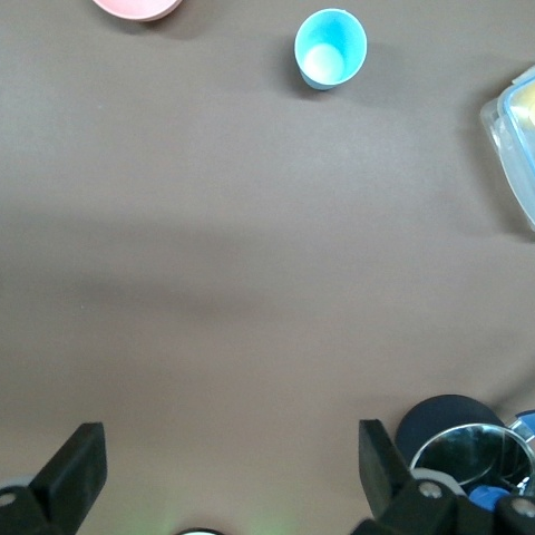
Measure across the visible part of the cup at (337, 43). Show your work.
True span ≈ 8.5 cm
Endpoints: (298, 63), (364, 30)
Span in the image = √((364 - 298)² + (63 - 30)²) = 74 px
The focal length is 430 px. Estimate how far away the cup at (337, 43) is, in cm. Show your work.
Distance = focal length · true span / span in the image = 430 · 8.5 / 74 = 49.4 cm
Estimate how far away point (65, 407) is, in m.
0.66
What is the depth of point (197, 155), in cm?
57.7
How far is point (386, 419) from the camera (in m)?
0.64
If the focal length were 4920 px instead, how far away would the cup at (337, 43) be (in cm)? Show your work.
Distance = focal length · true span / span in the image = 4920 · 8.5 / 74 = 565.1 cm
